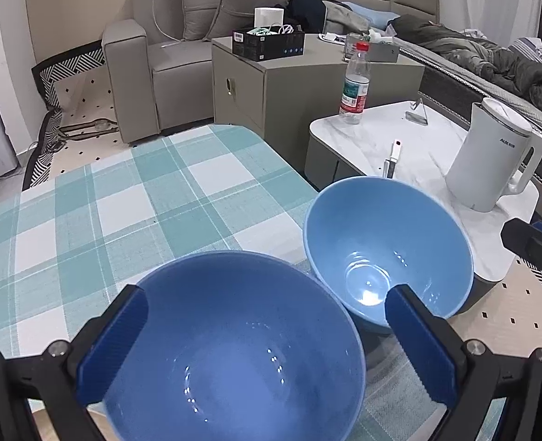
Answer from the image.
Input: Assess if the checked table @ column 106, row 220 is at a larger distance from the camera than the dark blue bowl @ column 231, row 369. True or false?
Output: true
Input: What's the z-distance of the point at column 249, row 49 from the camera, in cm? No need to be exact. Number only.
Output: 66
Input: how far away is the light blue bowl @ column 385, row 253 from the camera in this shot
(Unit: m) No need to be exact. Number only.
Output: 0.30
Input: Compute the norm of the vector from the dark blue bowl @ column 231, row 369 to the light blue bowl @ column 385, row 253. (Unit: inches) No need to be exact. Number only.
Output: 8
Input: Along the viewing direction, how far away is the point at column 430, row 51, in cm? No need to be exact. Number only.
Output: 127
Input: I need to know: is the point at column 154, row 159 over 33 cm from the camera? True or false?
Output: true
